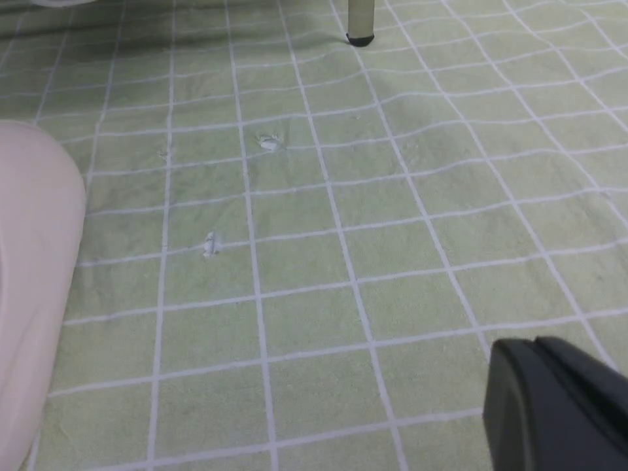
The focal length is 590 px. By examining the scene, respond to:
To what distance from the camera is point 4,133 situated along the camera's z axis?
0.308m

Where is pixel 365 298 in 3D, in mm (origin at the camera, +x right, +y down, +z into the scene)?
(25, 31, 290)

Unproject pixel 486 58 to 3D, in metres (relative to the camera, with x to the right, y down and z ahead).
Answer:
(0.129, -0.133, 0.455)

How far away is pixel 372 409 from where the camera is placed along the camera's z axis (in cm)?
24.7

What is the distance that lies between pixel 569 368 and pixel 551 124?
0.320m

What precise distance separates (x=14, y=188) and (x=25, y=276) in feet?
0.155

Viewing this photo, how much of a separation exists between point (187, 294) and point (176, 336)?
0.026m

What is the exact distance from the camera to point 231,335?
0.277 metres

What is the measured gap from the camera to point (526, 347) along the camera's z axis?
0.112 meters

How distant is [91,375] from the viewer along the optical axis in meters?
0.263

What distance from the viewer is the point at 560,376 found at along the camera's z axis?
98mm

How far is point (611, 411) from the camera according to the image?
8.6cm

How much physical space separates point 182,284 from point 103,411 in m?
0.076

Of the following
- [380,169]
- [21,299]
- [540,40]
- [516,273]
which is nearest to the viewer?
[21,299]

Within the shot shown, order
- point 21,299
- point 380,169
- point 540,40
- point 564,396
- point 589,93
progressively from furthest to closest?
point 540,40
point 589,93
point 380,169
point 21,299
point 564,396

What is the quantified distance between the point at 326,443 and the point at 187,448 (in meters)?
0.056

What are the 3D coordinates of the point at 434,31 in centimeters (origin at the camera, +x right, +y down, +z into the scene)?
(9.7, -16.6, 49.1)

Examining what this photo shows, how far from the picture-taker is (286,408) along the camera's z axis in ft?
0.814

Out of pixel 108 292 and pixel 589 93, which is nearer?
pixel 108 292

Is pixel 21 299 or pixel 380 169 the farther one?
pixel 380 169

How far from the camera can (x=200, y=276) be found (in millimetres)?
305

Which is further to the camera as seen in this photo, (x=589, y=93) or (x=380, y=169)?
(x=589, y=93)

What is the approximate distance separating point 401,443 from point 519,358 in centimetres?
14.3
